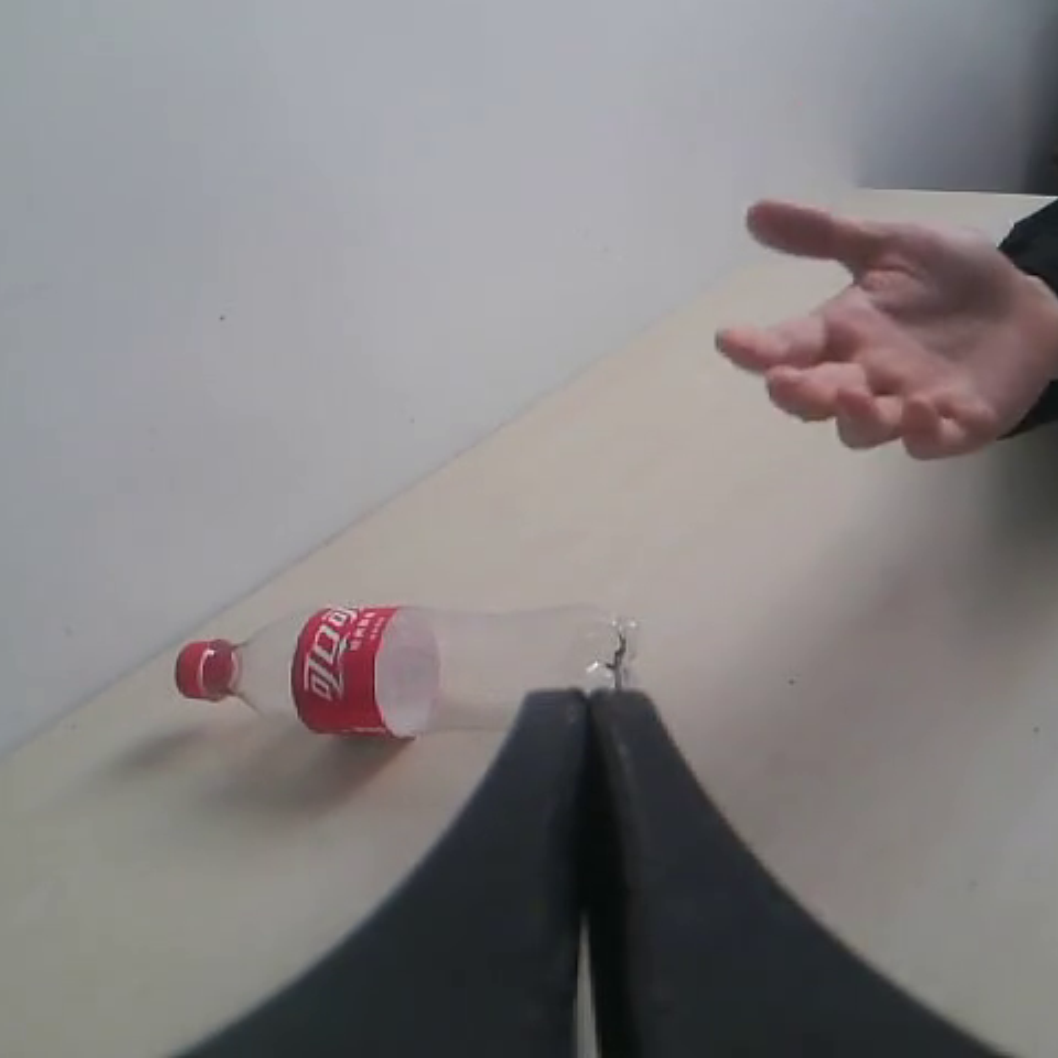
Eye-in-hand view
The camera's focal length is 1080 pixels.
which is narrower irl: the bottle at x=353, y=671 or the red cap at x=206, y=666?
the red cap
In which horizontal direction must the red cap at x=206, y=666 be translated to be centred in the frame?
right
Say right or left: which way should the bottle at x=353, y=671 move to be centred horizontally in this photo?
right
